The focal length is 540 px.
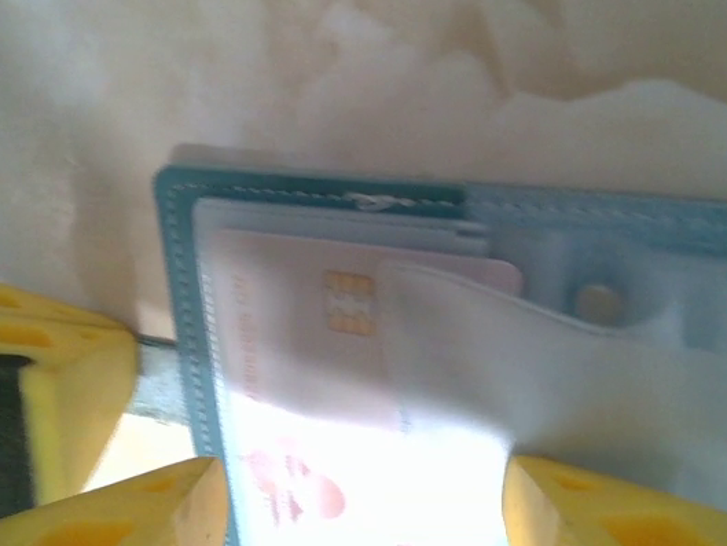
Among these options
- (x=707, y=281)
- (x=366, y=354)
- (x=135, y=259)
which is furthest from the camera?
(x=135, y=259)

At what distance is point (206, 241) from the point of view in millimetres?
100

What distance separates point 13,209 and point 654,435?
0.139 metres

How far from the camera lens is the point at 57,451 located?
0.306ft

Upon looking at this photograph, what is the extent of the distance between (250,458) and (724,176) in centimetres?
9.9

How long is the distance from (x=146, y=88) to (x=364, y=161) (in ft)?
0.145

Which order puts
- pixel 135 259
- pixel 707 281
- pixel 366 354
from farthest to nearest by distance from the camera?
pixel 135 259 > pixel 366 354 > pixel 707 281

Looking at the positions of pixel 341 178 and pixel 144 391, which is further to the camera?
pixel 144 391

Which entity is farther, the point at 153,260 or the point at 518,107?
the point at 153,260

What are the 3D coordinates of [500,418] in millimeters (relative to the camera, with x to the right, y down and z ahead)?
(23, 24, 89)

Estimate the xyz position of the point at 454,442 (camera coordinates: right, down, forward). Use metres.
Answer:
(0.016, 0.029, 0.094)

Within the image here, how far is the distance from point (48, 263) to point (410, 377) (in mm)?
92

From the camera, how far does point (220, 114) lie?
9.5 cm

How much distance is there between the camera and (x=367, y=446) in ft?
0.333

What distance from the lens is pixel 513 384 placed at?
0.086 metres

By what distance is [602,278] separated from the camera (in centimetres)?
7.8

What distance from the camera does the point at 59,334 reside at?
0.344 ft

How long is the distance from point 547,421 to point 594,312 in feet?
0.065

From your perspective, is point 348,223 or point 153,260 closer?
point 348,223

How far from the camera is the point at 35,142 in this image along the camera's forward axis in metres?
0.114

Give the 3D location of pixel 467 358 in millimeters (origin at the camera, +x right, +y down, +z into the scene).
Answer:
(17, 14, 87)

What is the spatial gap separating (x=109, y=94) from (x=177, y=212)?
0.086 feet

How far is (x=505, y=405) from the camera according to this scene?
0.088 metres
